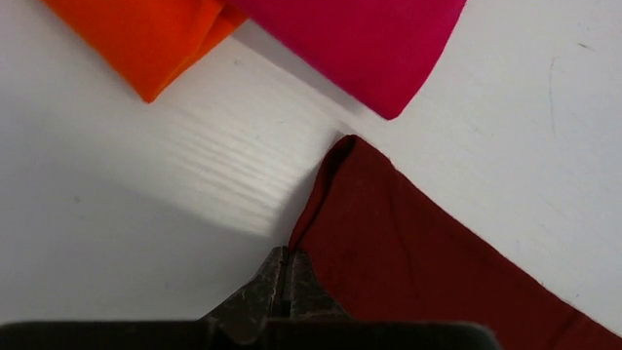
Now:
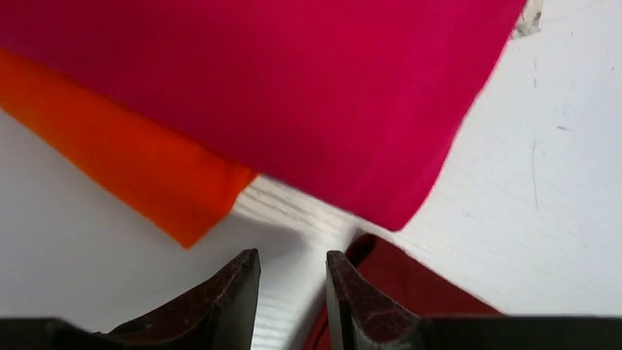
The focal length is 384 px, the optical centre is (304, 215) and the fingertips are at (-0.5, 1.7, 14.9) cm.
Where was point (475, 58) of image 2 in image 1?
out of view
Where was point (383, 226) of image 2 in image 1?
[374, 110]
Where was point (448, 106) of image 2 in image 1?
out of view
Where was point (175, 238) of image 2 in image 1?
[134, 87]
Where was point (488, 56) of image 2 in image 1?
out of view
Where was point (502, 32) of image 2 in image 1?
out of view
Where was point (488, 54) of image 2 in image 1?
out of view
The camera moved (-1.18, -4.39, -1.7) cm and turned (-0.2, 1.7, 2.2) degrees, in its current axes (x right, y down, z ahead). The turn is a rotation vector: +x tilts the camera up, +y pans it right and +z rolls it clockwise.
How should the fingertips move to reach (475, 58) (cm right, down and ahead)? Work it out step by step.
In image 1: out of view, so can't triangulate
Depth by eye: about 13.4 cm
Right of the camera = (x - centre x) * depth / focal length = (475 - 304) * 13.4 / 384 = 6.0 cm
Down from the camera = (y - centre y) * depth / focal length = (58 - 215) * 13.4 / 384 = -5.5 cm
Offset = (right, down, depth) - fingertips = (6.0, -5.5, 13.4) - (-0.5, 1.7, 14.9) = (6.5, -7.2, -1.5) cm
Between the fingers? no
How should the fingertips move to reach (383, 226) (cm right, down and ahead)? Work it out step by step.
In image 1: (374, 110)
Lens distortion: small
Without the rotation = (374, 110) rotated by (0.2, -1.7, -2.2) degrees = (358, 107)
Shift in y = 107 - 226 = -119 px
Pixels from centre = 107 - 215 = -108 px
Depth = (focal length * move down - pixels from centre * move ahead) / shift = (384 * (-4.39) - (-108) * (-1.7)) / (-119) = (-1685.76 - 183.6) / (-119) = -1869.36 / (-119) = 15.7 cm
Right of the camera = (x - centre x) * depth / focal length = (383 - 304) * 15.7 / 384 = 3.2 cm
Down from the camera = (y - centre y) * depth / focal length = (226 - 215) * 15.7 / 384 = 0.4 cm
Offset = (right, down, depth) - fingertips = (3.2, 0.4, 15.7) - (-0.5, 1.7, 14.9) = (3.7, -1.3, 0.8) cm
Between the fingers? maybe
